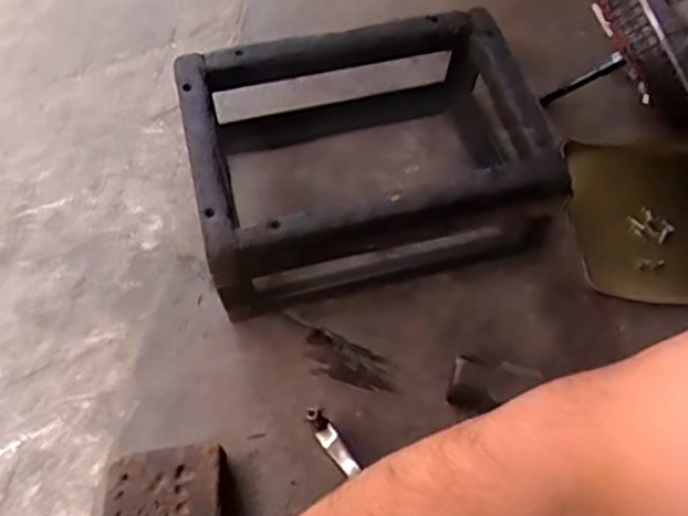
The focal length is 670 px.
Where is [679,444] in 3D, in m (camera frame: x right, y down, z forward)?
(0.124, 0.069, 0.255)

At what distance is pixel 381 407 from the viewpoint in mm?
690

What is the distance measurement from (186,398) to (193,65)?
1.136ft

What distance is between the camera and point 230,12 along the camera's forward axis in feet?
3.27

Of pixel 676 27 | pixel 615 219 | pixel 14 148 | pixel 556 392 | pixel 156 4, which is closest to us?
pixel 556 392

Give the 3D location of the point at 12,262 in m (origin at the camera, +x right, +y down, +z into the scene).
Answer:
(-0.398, 0.005, 0.801)

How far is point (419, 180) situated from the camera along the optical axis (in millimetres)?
852

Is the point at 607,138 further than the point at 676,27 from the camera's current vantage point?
Yes

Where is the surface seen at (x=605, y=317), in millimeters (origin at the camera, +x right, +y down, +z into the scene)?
(292, 66, 759)

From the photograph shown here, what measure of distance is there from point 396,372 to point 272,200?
242 mm

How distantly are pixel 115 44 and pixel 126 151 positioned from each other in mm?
227

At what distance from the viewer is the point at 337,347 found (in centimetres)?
72.2

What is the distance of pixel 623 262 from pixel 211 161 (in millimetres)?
489

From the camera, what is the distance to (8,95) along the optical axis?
3.169 feet

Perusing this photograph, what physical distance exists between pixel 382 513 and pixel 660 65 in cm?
63.9

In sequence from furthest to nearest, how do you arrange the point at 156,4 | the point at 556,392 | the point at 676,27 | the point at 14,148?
the point at 156,4
the point at 14,148
the point at 676,27
the point at 556,392

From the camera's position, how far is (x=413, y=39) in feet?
2.49

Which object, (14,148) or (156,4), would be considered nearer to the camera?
(14,148)

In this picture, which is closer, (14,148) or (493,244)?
(493,244)

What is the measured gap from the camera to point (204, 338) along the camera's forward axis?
28.63 inches

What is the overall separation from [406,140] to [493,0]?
0.36m

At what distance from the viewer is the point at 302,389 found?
689 mm

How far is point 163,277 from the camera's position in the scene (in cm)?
76.2
